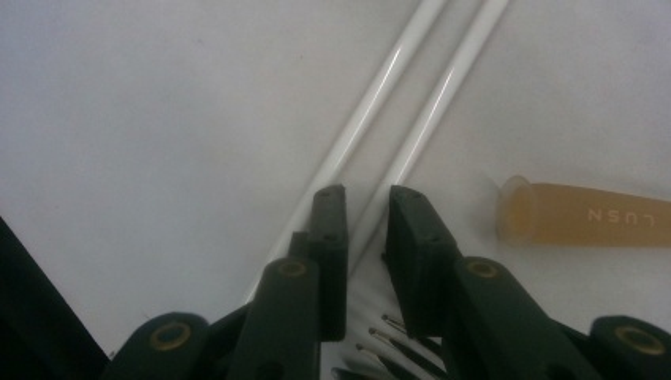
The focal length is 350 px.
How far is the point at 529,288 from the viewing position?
0.110 metres

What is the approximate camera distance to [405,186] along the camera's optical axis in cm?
11.2

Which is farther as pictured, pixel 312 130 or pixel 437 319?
pixel 312 130

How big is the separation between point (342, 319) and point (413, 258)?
0.067 ft

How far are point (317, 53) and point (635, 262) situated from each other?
124 millimetres

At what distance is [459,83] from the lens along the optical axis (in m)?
0.113

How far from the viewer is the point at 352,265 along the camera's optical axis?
4.40 inches

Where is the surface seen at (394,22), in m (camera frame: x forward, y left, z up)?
(0.115, -0.020, 0.056)

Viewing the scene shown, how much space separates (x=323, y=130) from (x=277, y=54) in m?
0.030

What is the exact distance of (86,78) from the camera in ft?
0.382

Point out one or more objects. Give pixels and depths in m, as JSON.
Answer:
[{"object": "amber-handled utensil", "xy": [586, 214], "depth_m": 0.094}]

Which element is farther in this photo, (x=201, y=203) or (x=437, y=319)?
(x=201, y=203)

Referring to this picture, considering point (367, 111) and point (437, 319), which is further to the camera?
point (367, 111)

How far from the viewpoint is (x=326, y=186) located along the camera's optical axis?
0.113m

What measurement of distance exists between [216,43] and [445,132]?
8.2 cm

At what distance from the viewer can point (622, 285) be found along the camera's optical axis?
0.360 feet

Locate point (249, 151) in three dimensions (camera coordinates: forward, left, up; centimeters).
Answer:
(11.4, 2.8, 1.3)

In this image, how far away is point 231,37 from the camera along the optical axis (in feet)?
0.380
